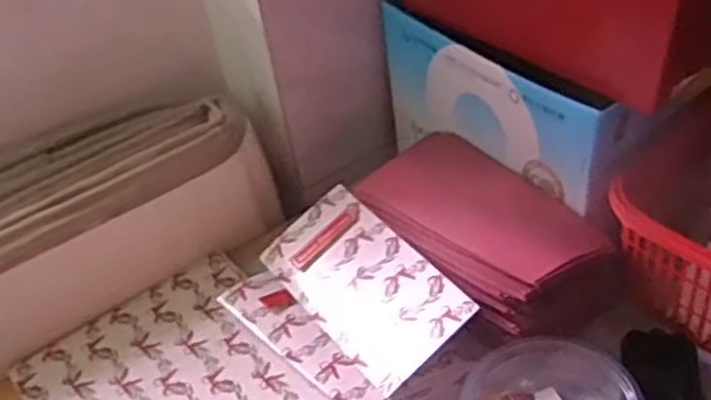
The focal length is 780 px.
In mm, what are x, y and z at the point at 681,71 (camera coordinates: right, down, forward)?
(200, -79, 467)

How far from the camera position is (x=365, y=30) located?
66.0 centimetres

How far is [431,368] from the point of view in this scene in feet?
1.739

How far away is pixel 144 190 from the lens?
599 mm

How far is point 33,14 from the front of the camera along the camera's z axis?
834 millimetres

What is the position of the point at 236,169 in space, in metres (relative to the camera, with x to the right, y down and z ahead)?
(-0.094, -0.023, 0.653)

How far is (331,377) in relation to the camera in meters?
0.532

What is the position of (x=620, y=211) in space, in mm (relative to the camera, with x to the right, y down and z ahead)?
(180, 7, 515)

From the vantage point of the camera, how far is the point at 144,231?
64.4 centimetres

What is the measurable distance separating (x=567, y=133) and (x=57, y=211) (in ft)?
1.179

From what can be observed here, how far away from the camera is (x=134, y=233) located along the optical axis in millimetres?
642

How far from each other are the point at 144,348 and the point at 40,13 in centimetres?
40.7

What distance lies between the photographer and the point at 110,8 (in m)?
0.846

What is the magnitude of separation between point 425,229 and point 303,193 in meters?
0.186

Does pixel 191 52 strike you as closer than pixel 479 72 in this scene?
No

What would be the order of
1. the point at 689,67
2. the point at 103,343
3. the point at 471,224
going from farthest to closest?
the point at 103,343
the point at 471,224
the point at 689,67

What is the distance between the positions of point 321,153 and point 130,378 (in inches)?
9.78

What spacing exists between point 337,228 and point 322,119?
0.396 ft

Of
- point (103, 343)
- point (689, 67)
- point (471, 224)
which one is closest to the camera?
point (689, 67)

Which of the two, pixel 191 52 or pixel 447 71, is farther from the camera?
pixel 191 52

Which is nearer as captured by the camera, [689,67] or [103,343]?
[689,67]

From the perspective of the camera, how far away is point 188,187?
647 mm

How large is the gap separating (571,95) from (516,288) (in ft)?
0.451
